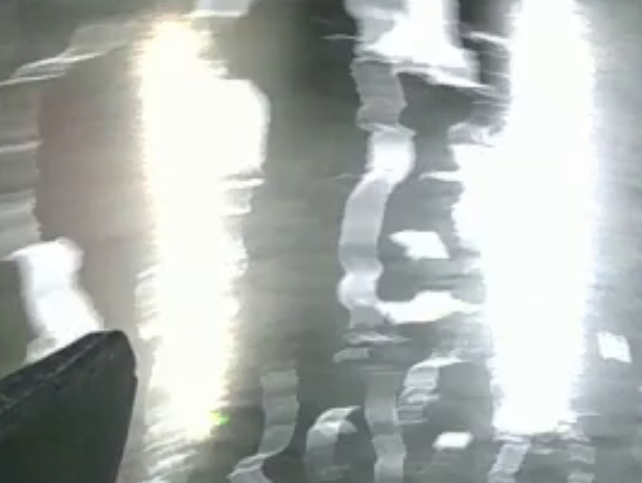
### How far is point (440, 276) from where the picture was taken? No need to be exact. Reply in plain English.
I'd say 11 inches.

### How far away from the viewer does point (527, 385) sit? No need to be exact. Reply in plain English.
About 11 inches from the camera.

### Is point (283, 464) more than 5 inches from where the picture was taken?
Yes

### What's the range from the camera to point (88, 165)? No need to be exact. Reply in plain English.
Approximately 11 inches.

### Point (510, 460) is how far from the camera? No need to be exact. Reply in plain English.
Its depth is about 12 inches.

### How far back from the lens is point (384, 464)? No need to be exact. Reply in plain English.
Its depth is about 12 inches.

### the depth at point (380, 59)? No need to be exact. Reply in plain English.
10 inches, roughly.

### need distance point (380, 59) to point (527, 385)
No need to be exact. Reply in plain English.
4 inches

